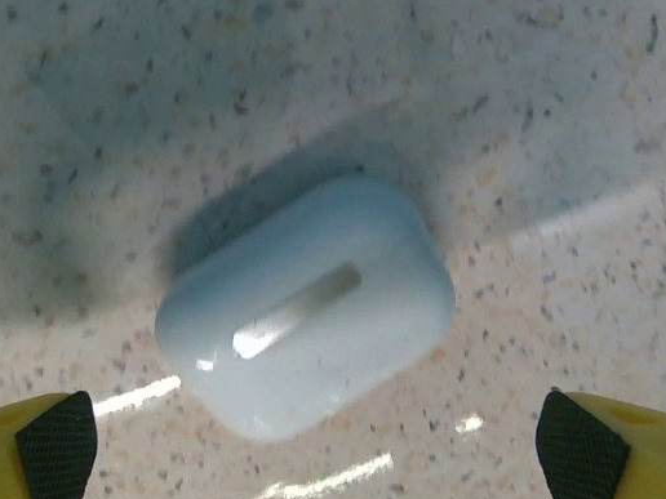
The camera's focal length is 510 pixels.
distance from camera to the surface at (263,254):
3.9 inches
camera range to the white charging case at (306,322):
3.9 inches
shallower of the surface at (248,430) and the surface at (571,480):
the surface at (571,480)
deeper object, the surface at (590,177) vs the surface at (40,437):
the surface at (590,177)
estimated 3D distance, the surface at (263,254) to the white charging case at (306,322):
0.6 inches
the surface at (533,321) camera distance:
5.4 inches
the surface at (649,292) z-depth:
5.6 inches
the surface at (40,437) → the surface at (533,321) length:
4.5 inches
